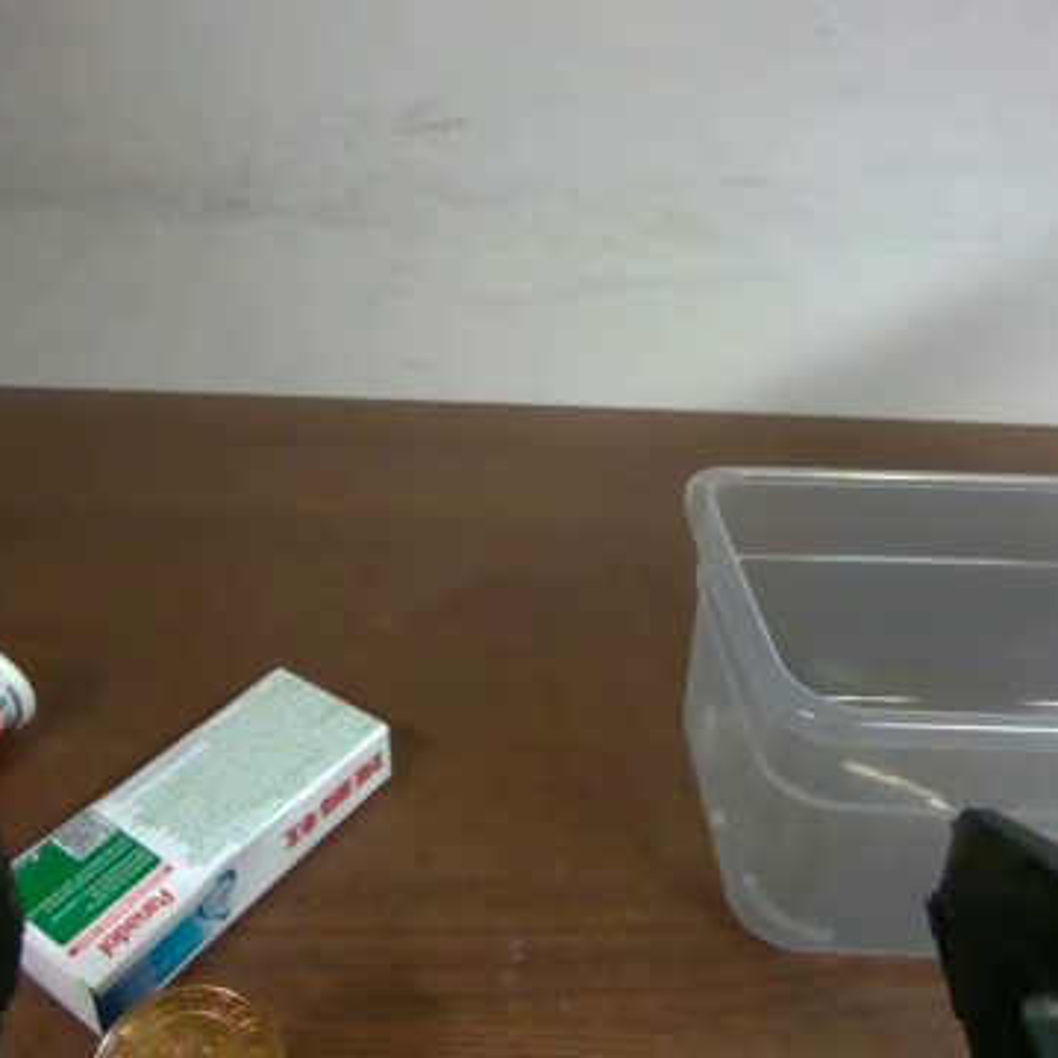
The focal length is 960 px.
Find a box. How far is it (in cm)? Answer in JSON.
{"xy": [148, 871], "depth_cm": 26.7}
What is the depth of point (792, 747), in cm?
23.5
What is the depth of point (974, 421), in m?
0.635
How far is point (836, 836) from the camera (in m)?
0.249
